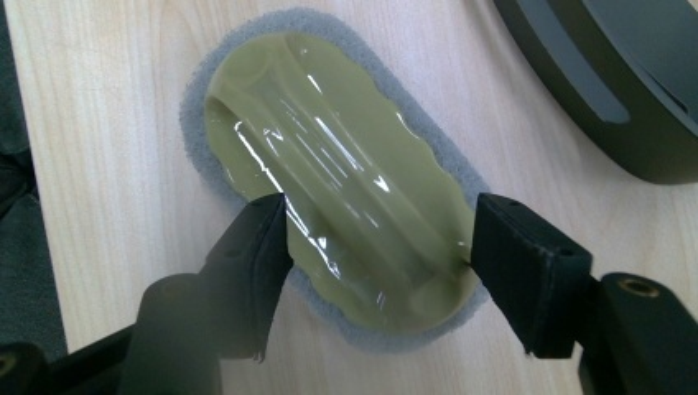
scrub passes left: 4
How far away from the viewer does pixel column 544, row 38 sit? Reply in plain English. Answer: Approximately 13.6 cm.
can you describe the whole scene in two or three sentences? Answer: two black gripper fingers are on either side of a scrubber with a glossy green top and a grey spongy pad underneath. it's over a light wood-grain surface. part of a dark rounded object shows in the top right corner, and there's something dark along the left edge.
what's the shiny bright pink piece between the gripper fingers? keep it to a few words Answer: it's olive green, not pink
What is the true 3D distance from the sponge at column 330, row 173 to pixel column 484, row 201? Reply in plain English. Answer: 4.3 cm
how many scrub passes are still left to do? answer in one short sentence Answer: there are 4 scrub passes left.
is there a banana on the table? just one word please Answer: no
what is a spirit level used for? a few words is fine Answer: checking if a surface is level
